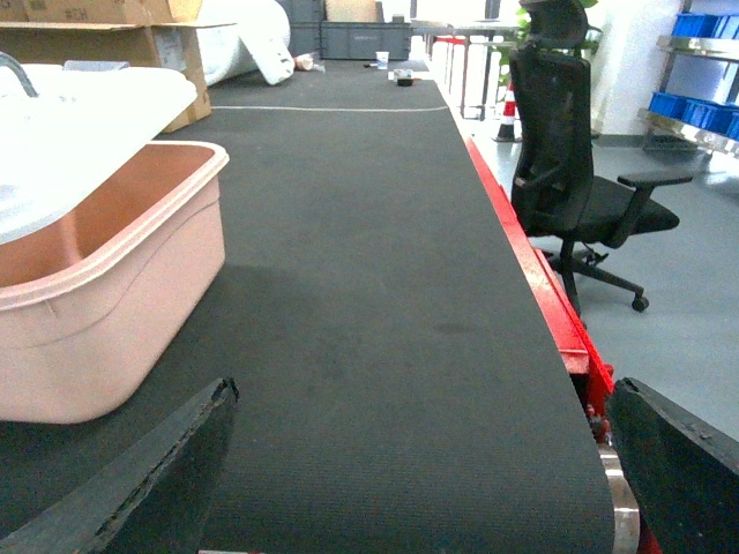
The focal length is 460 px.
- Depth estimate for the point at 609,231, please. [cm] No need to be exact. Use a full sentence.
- The estimated depth of the point at 609,231 from the camera is 171 cm.
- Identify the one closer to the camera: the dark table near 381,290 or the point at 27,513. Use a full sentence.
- Between the dark table near 381,290 and the point at 27,513, the one that comes first in depth is the point at 27,513.
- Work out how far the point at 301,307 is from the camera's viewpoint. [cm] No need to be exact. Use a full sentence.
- The range from the camera to the point at 301,307 is 51 cm.
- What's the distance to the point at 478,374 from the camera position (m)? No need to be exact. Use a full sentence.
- The estimated depth of the point at 478,374 from the camera is 0.42 m.
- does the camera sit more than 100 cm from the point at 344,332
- No
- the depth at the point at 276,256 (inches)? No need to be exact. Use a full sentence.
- The point at 276,256 lies at roughly 24 in from the camera.
